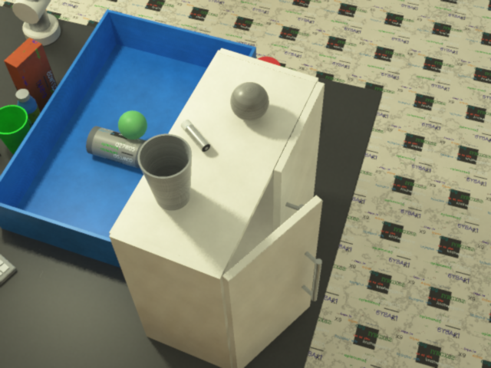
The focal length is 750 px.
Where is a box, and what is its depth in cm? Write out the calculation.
Location: (32, 71)
Opposite edges: (14, 84), (50, 68)
Size in the image = sqrt((50 - 14)^2 + (84 - 68)^2) = 39 px
Physical size: about 9.4 cm
Depth = focal length * physical size / size in the image = 750 * 9.4 / 39 = 180.8 cm
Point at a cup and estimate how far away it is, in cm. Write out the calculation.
Location: (164, 163)
Opposite edges: (155, 135), (186, 203)
Size in the image = sqrt((186 - 155)^2 + (203 - 135)^2) = 75 px
Physical size: about 12.4 cm
Depth = focal length * physical size / size in the image = 750 * 12.4 / 75 = 124.0 cm
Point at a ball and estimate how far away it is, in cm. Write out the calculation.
Location: (132, 125)
Opposite edges: (132, 110), (132, 139)
Size in the image = 139 - 110 = 29 px
Physical size: about 6.4 cm
Depth = focal length * physical size / size in the image = 750 * 6.4 / 29 = 165.5 cm
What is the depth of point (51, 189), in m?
1.737
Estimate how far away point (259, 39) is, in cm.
310.7
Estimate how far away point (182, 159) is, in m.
1.171
